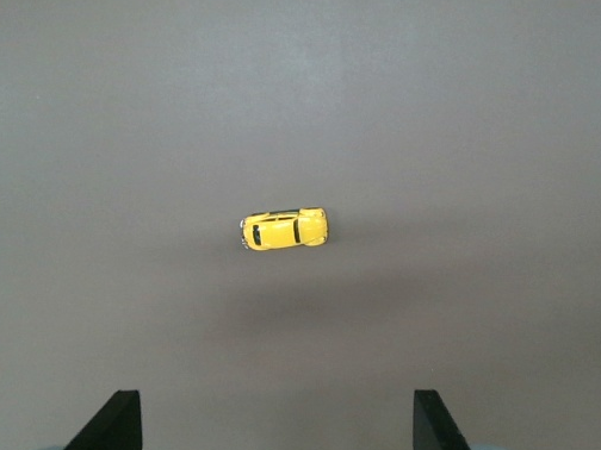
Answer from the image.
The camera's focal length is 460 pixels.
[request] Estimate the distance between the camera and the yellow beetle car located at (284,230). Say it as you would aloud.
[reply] Five hundred sixty-nine millimetres
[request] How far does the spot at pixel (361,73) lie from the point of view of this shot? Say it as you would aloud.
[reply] Five hundred fifty-nine millimetres
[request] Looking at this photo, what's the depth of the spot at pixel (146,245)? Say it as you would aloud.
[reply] Six hundred nine millimetres
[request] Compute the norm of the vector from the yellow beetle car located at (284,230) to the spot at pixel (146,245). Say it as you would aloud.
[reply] One hundred eighty-nine millimetres
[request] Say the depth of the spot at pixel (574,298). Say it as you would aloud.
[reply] Six hundred five millimetres
